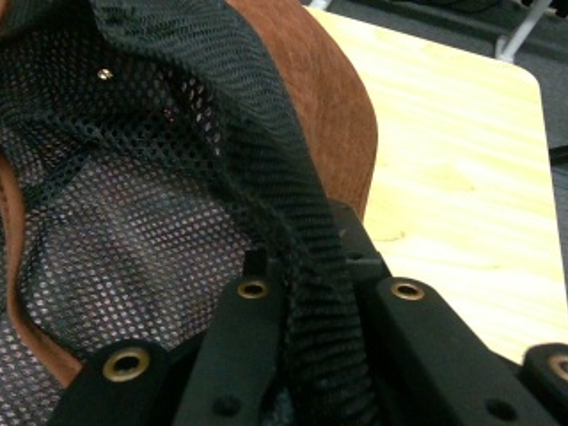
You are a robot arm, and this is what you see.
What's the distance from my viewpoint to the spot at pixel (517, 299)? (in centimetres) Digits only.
24.8
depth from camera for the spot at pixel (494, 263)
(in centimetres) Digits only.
26.1
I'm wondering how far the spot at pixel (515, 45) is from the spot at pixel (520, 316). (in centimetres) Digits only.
162.5
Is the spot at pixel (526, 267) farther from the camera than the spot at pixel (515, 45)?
No.
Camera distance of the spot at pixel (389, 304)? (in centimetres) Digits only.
7.2
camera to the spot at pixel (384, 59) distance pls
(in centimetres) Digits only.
38.0
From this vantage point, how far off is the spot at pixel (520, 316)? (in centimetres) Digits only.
24.1
